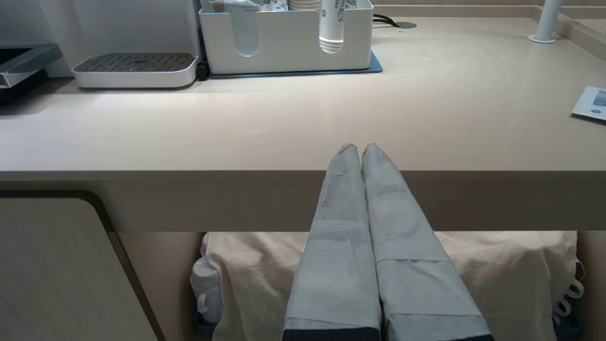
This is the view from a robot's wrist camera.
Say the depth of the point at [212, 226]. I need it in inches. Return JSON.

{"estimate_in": 19.7}

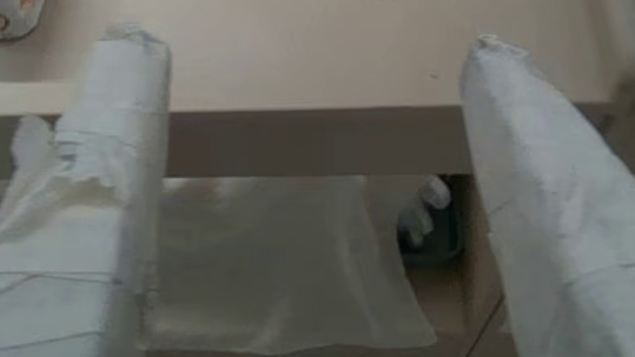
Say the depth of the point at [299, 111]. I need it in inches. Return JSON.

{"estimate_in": 15.2}

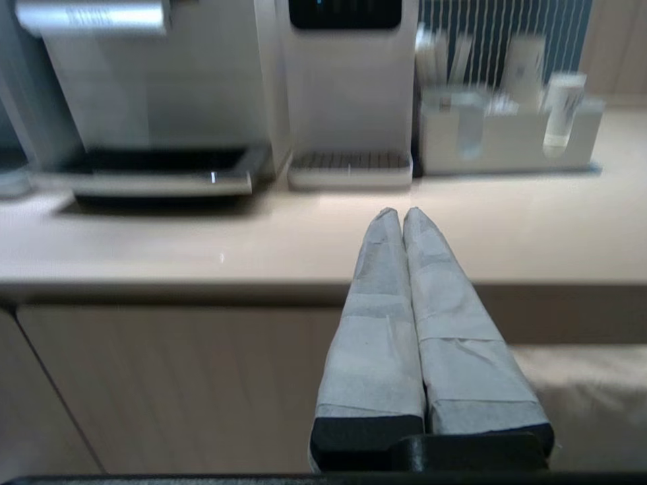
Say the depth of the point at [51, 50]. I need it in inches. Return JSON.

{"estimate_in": 24.8}

